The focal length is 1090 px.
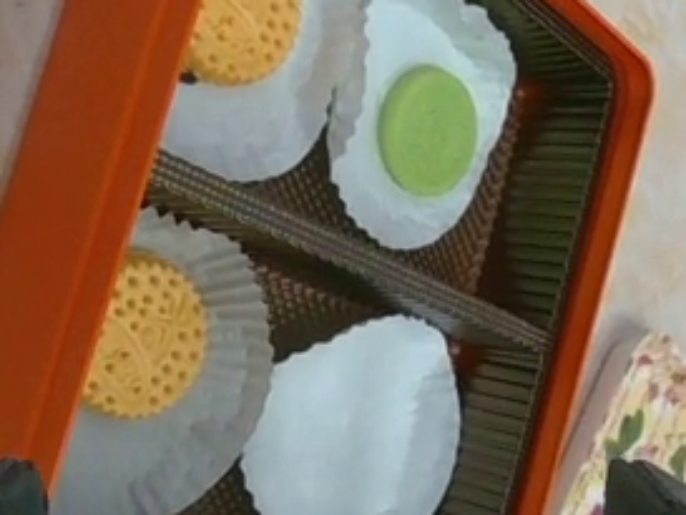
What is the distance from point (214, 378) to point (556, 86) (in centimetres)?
18.2

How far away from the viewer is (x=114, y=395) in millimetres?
304

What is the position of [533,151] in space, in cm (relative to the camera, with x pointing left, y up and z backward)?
(-7.4, 4.0, -42.8)

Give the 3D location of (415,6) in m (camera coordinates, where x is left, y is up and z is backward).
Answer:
(-0.024, 0.084, -0.374)

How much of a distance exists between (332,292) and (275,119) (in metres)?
0.061

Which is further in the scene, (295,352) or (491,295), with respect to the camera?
(491,295)

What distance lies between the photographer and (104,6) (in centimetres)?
28.3

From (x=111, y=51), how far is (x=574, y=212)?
0.642 feet

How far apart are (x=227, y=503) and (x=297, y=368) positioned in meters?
0.049

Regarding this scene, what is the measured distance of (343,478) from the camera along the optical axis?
0.378 m

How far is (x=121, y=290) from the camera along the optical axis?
0.301 meters

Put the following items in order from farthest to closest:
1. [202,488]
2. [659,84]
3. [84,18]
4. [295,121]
[659,84]
[295,121]
[202,488]
[84,18]

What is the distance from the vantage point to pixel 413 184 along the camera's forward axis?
0.390 metres

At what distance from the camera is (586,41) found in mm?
391

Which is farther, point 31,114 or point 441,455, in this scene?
point 441,455

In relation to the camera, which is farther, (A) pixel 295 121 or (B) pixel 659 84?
(B) pixel 659 84

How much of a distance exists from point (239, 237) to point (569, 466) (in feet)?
0.765

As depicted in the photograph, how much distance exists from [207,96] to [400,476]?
157 millimetres

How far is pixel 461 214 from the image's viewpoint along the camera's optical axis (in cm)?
41.4

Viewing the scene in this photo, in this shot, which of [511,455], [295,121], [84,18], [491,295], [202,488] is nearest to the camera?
[84,18]

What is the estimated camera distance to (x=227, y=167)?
0.330 m

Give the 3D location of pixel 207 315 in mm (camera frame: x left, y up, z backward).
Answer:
(40, -17, -321)

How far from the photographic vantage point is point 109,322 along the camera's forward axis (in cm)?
29.9
